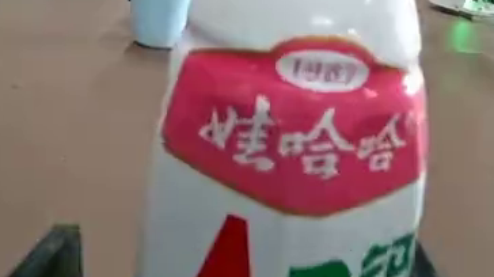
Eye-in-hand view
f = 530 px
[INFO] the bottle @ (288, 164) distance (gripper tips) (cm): 8
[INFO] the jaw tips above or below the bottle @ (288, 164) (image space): below
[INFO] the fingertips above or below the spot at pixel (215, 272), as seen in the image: above
